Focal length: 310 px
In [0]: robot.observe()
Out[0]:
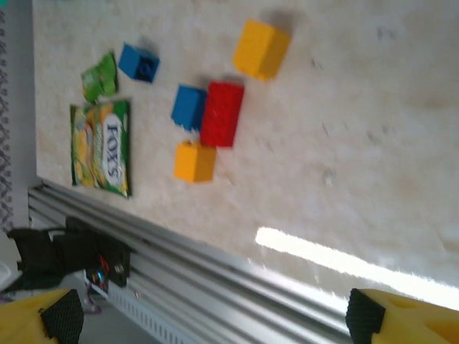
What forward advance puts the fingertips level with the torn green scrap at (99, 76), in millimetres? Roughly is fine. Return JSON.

{"value_mm": 410}

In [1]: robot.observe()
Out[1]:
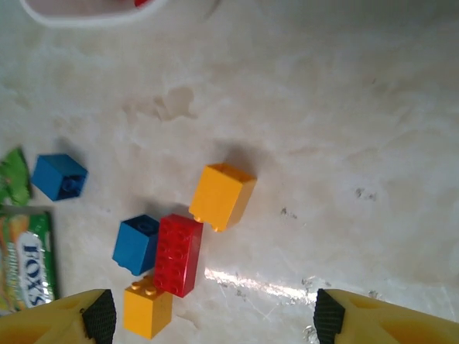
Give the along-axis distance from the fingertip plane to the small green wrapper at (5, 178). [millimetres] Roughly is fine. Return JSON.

{"value_mm": 256}

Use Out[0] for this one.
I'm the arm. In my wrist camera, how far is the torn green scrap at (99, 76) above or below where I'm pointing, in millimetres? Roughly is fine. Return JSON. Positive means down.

{"down_mm": -28}

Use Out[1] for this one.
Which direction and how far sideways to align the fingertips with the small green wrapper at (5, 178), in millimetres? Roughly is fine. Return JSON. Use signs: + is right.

{"right_mm": -244}

